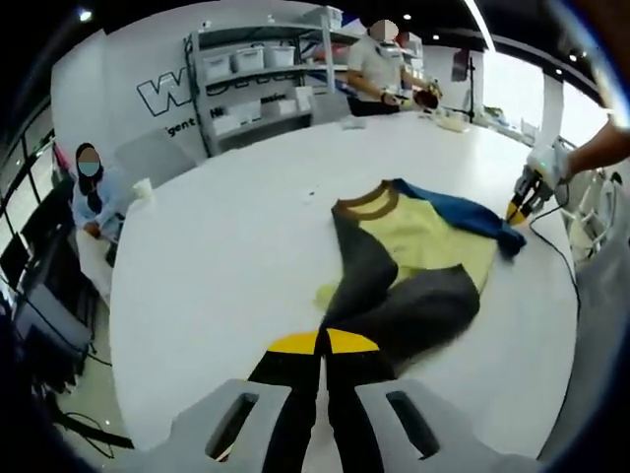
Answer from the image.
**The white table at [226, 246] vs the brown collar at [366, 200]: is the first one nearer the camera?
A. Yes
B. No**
A. Yes

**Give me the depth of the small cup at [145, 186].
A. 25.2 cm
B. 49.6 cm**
B. 49.6 cm

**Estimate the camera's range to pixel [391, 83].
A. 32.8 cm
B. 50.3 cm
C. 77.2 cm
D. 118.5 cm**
D. 118.5 cm

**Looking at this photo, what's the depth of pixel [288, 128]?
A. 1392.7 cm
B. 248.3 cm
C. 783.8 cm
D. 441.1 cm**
B. 248.3 cm

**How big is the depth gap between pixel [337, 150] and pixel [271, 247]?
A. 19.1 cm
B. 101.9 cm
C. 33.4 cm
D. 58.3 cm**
C. 33.4 cm

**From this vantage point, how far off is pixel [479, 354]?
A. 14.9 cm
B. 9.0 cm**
A. 14.9 cm

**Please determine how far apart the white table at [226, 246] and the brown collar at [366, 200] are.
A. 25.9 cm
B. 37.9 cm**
A. 25.9 cm

